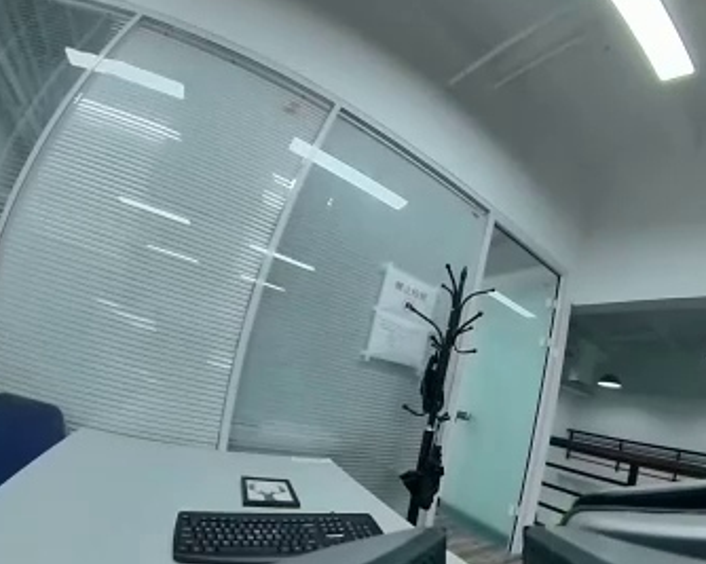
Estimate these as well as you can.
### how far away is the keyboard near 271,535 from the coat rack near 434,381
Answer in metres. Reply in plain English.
As the crow flies, the coat rack near 434,381 to the keyboard near 271,535 is 0.95 meters.

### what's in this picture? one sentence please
an office corner seen at a tilt, with a white desk in front of glass partitions with blinds, and a railing off to the right.

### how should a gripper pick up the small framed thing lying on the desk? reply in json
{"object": "small dark-framed card", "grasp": "pinch it by opposite edges of the frame", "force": "gentle", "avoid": "pressing on the picture in the middle"}

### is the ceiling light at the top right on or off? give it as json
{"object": "ceiling light", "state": "on"}

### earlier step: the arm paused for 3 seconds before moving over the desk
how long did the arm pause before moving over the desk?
it paused for 3 seconds.

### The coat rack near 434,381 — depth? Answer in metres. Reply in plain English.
The range from the camera to the coat rack near 434,381 is 1.32 meters.

